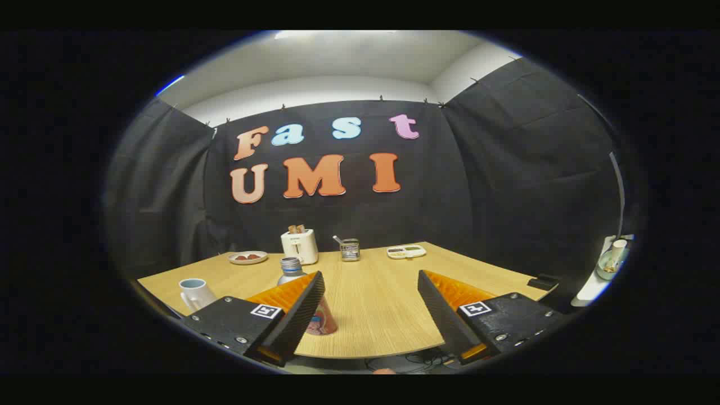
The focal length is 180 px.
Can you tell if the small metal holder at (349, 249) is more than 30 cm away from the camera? Yes
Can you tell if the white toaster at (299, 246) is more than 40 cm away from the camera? Yes
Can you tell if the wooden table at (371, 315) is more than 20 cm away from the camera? Yes
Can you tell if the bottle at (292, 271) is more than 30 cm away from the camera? No
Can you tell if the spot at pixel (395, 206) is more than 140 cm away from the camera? No
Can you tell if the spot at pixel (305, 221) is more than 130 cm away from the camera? No
